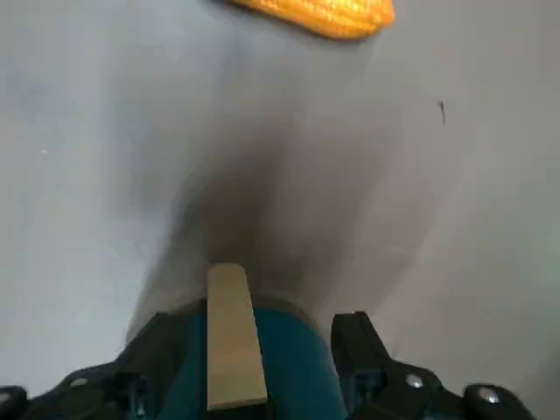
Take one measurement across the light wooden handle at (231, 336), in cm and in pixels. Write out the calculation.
True size ~ 3.5 cm
Edges: (206, 336), (257, 336)
Size in pixels = 257 - 206 = 51 px
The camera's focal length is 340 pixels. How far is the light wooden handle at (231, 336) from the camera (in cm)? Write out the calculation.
Depth = focal length * true size / size in pixels = 340 * 3.5 / 51 = 23.3 cm
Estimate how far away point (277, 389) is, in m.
0.242
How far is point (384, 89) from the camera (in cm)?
26.6
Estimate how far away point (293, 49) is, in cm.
24.0
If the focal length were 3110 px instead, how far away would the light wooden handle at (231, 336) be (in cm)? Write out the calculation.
Depth = focal length * true size / size in pixels = 3110 * 3.5 / 51 = 213.4 cm
